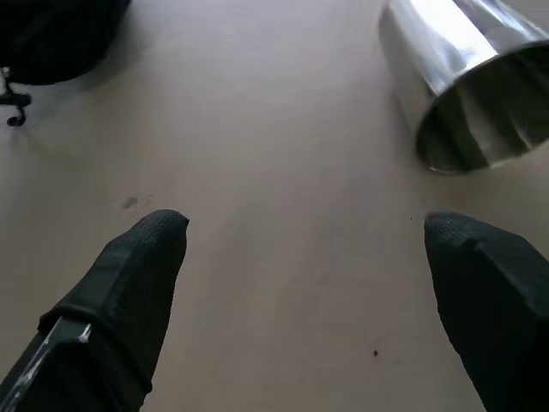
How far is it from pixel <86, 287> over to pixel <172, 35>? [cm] roughly 22.2 centimetres
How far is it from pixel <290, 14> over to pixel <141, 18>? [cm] roughly 11.8 centimetres
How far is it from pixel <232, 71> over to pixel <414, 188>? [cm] roughly 12.6 centimetres
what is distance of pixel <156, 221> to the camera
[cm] Close to 8.6 centimetres.
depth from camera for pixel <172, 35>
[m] Estimated at 0.236 metres.
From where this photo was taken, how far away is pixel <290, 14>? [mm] That's 218 millimetres.
